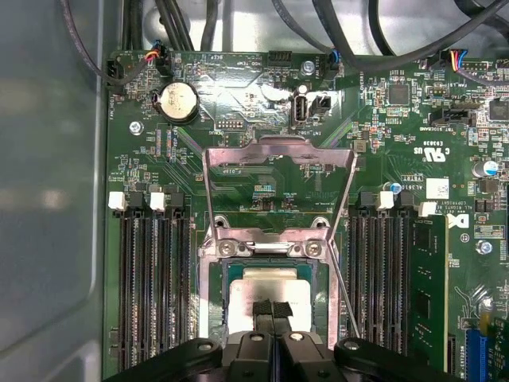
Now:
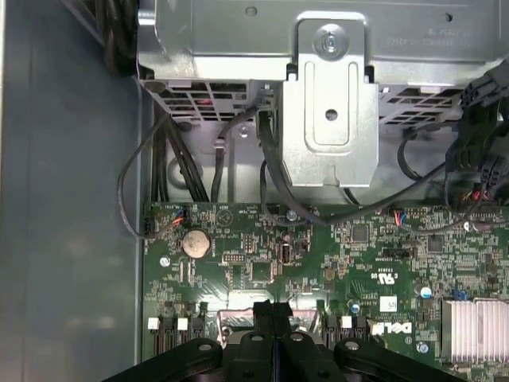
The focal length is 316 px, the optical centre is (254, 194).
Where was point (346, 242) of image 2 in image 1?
[380, 105]
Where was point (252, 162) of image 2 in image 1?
[255, 10]
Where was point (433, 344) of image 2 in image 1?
[497, 244]
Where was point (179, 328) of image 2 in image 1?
[153, 206]
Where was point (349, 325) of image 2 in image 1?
[390, 204]
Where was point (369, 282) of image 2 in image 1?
[412, 159]
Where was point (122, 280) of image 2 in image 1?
[69, 125]
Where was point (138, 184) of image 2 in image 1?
[101, 18]
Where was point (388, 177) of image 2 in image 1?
[433, 32]
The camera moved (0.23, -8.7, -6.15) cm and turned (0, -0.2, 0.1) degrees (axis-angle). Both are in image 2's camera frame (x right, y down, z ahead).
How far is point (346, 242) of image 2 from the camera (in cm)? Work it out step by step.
Same point in image 1: (380, 105)
Lens distortion: small
With the camera's turn undone = (380, 105) rotated by (0, 0.2, -0.1) degrees = (381, 105)
Parallax in y = 105 - 242 = -137 px
Pixels from centre = 105 - 194 = -89 px
Depth = (focal length * move down - pixels from centre * move ahead) / parallax = (316 * (-8.7) - (-89) * (-6.15)) / (-137) = (-2749.2 - 547.35) / (-137) = -3296.55 / (-137) = 24.1 cm
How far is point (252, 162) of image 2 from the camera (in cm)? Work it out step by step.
Same point in image 1: (255, 10)
Lens distortion: small
With the camera's turn undone = (255, 10) rotated by (0, 0.2, -0.1) degrees = (256, 10)
Parallax in y = 10 - 162 = -152 px
Pixels from centre = 10 - 194 = -184 px
Depth = (focal length * move down - pixels from centre * move ahead) / parallax = (316 * (-8.7) - (-184) * (-6.15)) / (-152) = (-2749.2 - 1131.6) / (-152) = -3880.8 / (-152) = 25.5 cm
